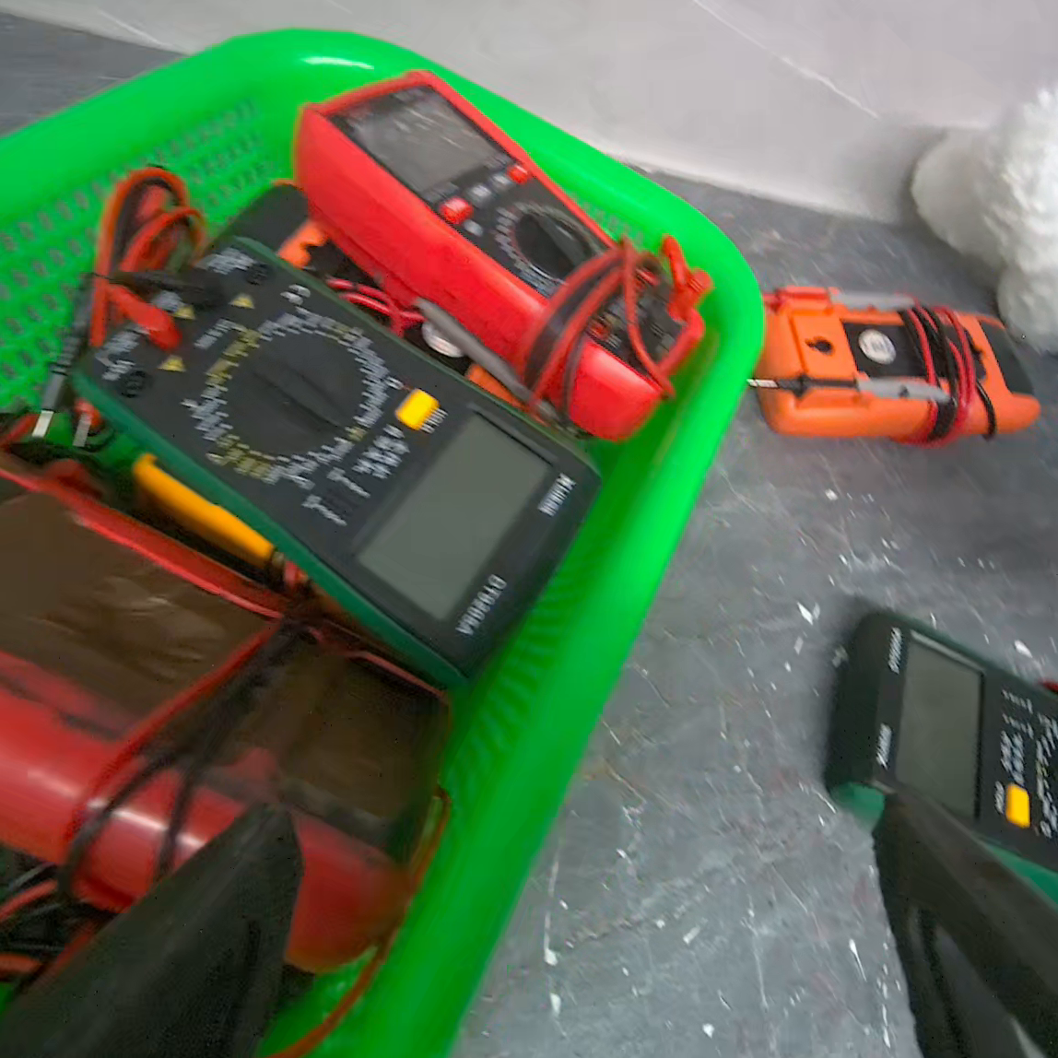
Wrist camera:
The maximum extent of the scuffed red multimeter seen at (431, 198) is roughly 17.0 centimeters.
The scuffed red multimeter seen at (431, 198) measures 7.6 centimeters across.
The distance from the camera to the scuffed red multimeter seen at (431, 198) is 24.2 centimeters.
